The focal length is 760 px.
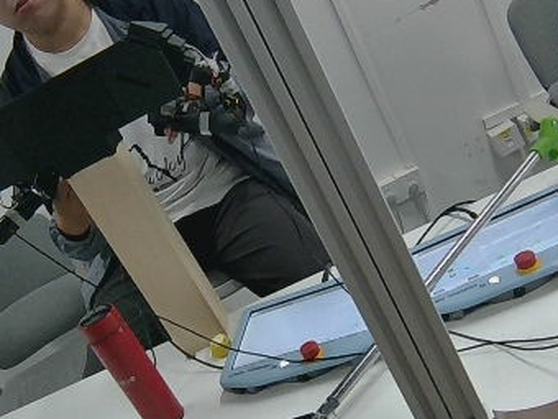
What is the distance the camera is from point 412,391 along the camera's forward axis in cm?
67.8

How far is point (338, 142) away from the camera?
1.957 feet

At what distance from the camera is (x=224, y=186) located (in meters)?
1.76

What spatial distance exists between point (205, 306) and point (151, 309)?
101 mm

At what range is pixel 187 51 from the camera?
4.447ft

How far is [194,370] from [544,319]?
61.4cm

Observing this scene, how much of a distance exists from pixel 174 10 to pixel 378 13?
937 mm

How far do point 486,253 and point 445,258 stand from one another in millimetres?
69

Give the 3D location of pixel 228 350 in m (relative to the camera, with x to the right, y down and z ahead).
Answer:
(-0.085, 0.240, 1.275)

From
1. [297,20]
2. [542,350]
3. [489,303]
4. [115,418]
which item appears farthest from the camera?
[115,418]

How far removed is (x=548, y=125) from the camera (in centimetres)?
126.3

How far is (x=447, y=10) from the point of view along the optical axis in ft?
8.11

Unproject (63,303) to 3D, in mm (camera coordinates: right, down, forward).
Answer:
(-722, 313, 2512)

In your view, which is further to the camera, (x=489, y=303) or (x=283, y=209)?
(x=283, y=209)

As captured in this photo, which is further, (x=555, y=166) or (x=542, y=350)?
(x=555, y=166)

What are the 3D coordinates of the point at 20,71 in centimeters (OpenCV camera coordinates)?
(-58.6, -31.2, 173.4)

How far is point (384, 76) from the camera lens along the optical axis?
254.0 cm

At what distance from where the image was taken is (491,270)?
1.11 metres

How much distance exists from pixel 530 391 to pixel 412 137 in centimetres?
179.0

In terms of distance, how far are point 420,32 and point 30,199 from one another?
157.5cm

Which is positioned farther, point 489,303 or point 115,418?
point 115,418

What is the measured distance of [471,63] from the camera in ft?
8.32

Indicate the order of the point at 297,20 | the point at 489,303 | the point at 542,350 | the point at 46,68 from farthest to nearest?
the point at 46,68 > the point at 489,303 > the point at 542,350 > the point at 297,20
